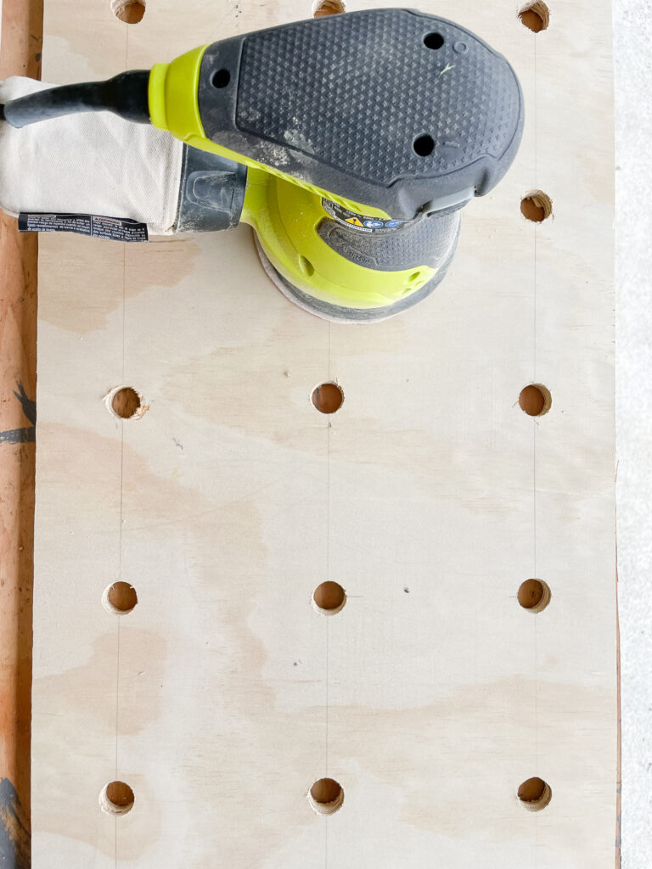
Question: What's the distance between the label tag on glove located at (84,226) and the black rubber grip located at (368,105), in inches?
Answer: 7.7 in

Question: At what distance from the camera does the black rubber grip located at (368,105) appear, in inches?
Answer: 18.1 in

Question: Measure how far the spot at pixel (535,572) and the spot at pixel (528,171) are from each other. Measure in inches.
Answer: 10.1 in

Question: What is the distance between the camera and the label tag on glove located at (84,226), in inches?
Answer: 22.5 in

